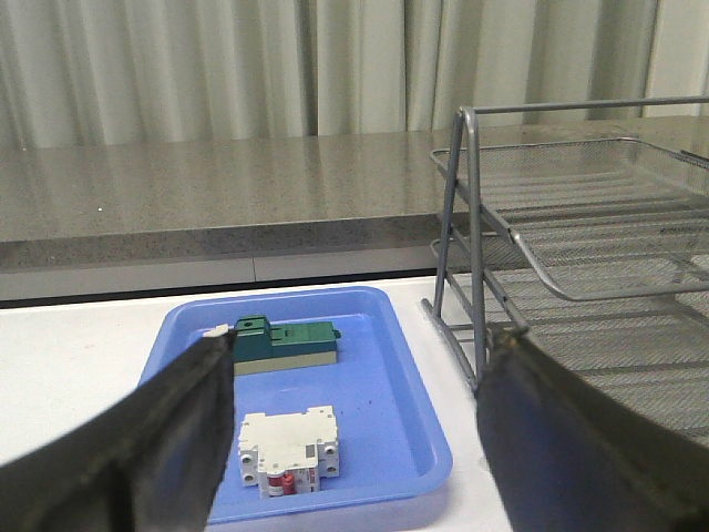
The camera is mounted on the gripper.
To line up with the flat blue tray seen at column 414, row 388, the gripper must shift right.
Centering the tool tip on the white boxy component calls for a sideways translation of 1.9 inches to the left.
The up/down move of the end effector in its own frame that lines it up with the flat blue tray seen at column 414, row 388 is 8.8 inches down.
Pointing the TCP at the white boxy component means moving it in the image down.
